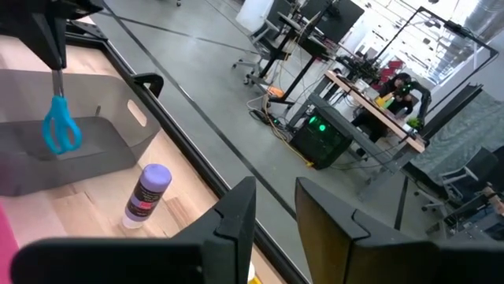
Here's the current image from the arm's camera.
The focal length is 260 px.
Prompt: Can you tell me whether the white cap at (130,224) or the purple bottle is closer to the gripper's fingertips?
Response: the purple bottle

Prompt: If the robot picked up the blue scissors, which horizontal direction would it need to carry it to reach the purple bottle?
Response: right

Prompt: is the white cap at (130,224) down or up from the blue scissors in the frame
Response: down

